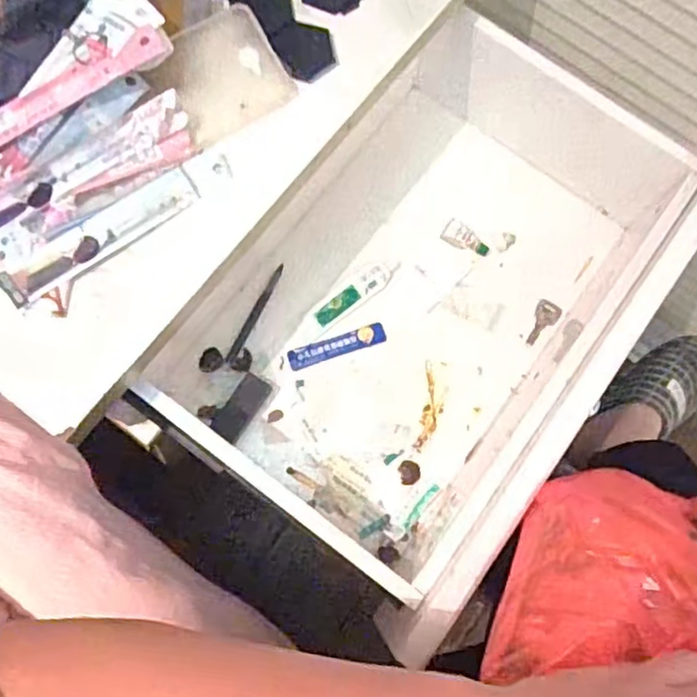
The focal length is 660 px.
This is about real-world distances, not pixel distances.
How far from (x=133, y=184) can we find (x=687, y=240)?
434 millimetres

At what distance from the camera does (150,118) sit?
1.535 ft

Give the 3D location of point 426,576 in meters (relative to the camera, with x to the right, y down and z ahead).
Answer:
(0.058, 0.169, 0.485)

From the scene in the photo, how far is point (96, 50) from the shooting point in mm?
453

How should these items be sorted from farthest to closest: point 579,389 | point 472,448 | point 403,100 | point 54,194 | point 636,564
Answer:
point 403,100 > point 472,448 > point 579,389 > point 54,194 > point 636,564

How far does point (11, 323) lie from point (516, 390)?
0.45 metres

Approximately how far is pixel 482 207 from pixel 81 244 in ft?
1.32

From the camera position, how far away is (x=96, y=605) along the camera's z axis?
500 millimetres

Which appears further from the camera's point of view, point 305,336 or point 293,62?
point 305,336

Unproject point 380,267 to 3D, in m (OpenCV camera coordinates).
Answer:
(0.032, -0.081, 0.657)

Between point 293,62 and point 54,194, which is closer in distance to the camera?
point 54,194

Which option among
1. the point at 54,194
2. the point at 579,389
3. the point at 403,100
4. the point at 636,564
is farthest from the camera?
the point at 403,100

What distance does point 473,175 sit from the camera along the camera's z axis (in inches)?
26.97

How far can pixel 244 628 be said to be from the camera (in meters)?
0.58

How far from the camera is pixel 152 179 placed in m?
0.47

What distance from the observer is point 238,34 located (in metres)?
0.50

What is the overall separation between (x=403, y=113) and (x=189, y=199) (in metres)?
0.33

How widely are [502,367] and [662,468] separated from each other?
0.742ft

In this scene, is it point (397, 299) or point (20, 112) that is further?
point (397, 299)

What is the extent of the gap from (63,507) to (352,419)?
0.863 ft

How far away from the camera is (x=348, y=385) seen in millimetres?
637

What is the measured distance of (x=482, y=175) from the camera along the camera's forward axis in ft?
2.25

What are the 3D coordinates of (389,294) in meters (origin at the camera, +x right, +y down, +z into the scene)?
(0.041, -0.054, 0.655)
